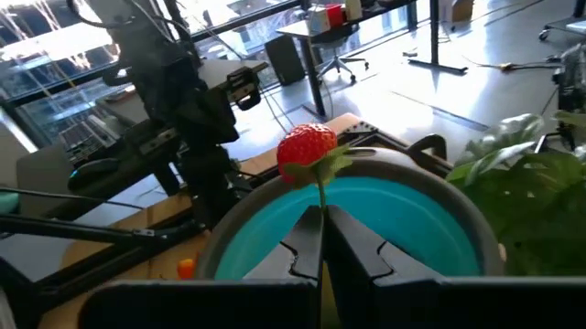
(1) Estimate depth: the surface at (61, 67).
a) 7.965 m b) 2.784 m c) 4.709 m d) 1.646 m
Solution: b) 2.784 m
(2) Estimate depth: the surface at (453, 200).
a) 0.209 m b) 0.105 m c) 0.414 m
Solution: a) 0.209 m
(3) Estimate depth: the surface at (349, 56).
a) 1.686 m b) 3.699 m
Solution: b) 3.699 m
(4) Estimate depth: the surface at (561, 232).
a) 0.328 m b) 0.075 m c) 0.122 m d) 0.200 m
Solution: d) 0.200 m
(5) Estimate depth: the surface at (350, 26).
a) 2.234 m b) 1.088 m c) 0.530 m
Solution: a) 2.234 m
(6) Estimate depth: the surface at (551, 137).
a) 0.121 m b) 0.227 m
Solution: b) 0.227 m
